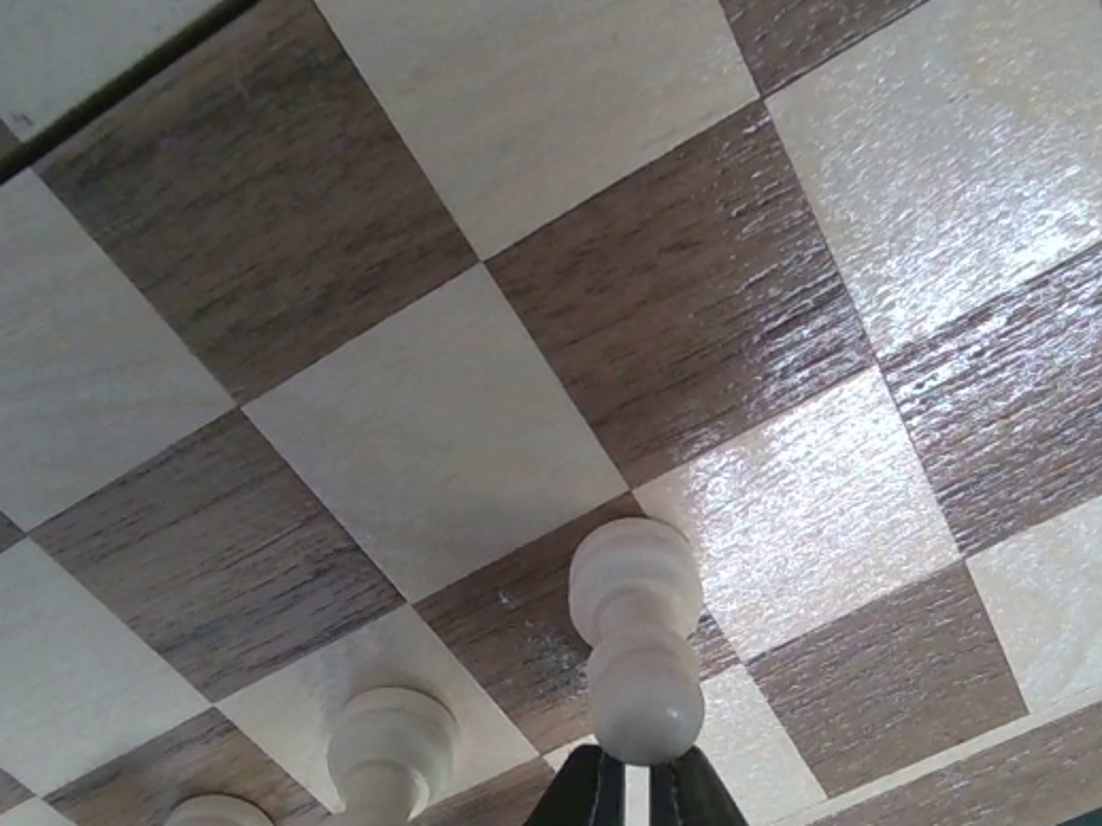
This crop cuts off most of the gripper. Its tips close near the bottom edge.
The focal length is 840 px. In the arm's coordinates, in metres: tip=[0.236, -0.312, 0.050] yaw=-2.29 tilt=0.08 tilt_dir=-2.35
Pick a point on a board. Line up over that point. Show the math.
Board: at (654, 301)
Where the gripper would land: (632, 696)
Offset right in the picture: about 0.002 m
Offset up in the picture: about 0.052 m
Picture right, in the arm's axes = (cos(yaw), sin(yaw)) = (cos(-2.29), sin(-2.29)) = (-0.659, -0.752)
Picture up, in the arm's axes = (-sin(yaw), cos(yaw)) = (0.752, -0.659)
Move = offset right * picture right + offset up * picture up = 0.002 * (-0.659, -0.752) + 0.052 * (0.752, -0.659) = (0.038, -0.036) m
Target = tip + move = (0.236, -0.312) + (0.038, -0.036) = (0.274, -0.348) m
Distance to move = sqrt(0.038^2 + (-0.036)^2) = 0.052 m
Lined up before the move (within 0.02 m)? 0.052 >= 0.02, so no
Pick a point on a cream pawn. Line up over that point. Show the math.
Cream pawn: at (637, 631)
Where the gripper would land: (632, 696)
Offset right in the picture: about -0.001 m
Offset up in the picture: about 0.023 m
Picture right, in the arm's axes = (cos(yaw), sin(yaw)) = (cos(-2.29), sin(-2.29)) = (-0.659, -0.752)
Picture up, in the arm's axes = (-sin(yaw), cos(yaw)) = (0.752, -0.659)
Move = offset right * picture right + offset up * picture up = -0.001 * (-0.659, -0.752) + 0.023 * (0.752, -0.659) = (0.018, -0.014) m
Target = tip + move = (0.236, -0.312) + (0.018, -0.014) = (0.254, -0.326) m
Distance to move = sqrt(0.018^2 + (-0.014)^2) = 0.023 m
Lined up before the move (within 0.02 m)? 0.023 >= 0.02, so no
